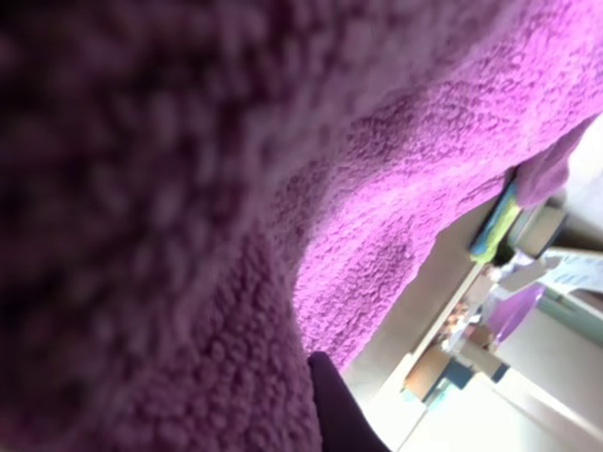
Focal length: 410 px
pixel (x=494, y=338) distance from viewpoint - 5.5 feet.
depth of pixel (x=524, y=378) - 8.9 feet.
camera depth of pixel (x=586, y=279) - 5.0 feet.
